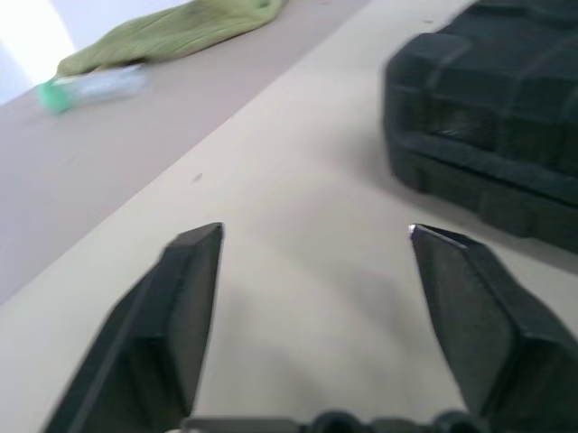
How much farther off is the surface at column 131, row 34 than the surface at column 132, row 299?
32.2 cm
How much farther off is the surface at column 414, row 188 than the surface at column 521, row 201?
3.1 cm
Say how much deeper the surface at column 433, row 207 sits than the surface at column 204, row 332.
6.5 cm
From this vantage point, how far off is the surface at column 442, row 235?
8.7 cm
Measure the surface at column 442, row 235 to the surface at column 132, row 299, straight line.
7.1 cm
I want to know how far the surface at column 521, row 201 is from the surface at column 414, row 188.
4.1 cm
